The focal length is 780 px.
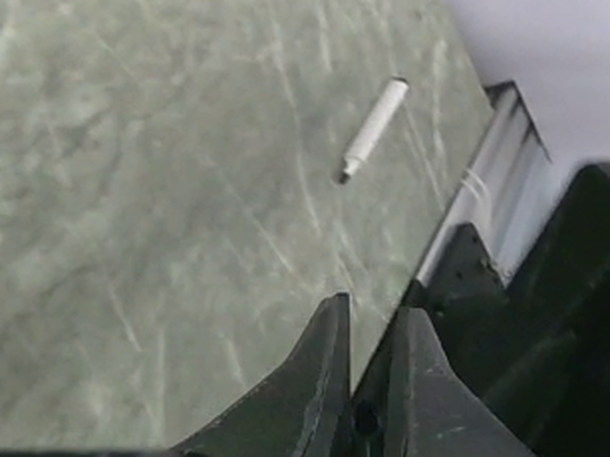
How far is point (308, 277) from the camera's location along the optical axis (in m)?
0.427

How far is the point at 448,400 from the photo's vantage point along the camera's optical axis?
0.094 m

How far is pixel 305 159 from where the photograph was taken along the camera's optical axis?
0.441m

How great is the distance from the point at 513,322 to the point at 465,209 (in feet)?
1.388

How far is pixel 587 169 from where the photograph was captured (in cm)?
16.3

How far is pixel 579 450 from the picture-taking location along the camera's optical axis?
170 millimetres

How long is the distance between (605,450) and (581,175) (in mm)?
61

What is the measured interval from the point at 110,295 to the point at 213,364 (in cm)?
6.2

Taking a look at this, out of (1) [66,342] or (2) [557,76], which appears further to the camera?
(2) [557,76]

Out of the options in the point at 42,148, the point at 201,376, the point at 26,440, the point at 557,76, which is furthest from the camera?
the point at 557,76

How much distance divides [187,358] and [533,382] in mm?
215

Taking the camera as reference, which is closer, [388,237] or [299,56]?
[299,56]

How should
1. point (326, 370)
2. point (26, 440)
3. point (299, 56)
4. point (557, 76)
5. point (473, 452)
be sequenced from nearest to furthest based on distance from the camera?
1. point (473, 452)
2. point (326, 370)
3. point (26, 440)
4. point (299, 56)
5. point (557, 76)

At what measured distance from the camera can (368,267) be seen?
0.472 meters

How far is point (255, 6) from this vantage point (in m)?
0.430

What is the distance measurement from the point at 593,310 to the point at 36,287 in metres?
0.215

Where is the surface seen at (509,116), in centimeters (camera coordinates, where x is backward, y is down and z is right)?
(-67.8, -10.0, 18.3)

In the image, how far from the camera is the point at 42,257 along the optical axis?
30.7 cm

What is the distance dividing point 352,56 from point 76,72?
8.29 inches

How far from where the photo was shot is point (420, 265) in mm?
519

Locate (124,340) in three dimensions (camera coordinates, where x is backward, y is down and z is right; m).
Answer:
(-0.329, 0.046, -0.072)

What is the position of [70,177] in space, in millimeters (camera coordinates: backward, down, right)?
(-323, -20, -92)

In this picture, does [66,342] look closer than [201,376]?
Yes
